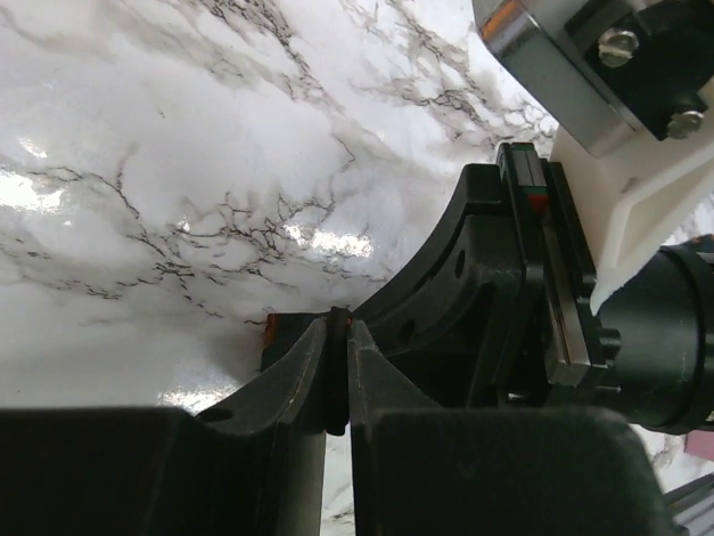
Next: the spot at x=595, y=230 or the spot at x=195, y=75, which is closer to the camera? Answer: The closer one is the spot at x=595, y=230.
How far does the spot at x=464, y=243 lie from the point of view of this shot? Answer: Maybe 11.6cm.
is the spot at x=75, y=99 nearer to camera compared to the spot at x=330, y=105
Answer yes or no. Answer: Yes.
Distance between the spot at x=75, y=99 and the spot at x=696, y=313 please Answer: I'd say 20.8cm.
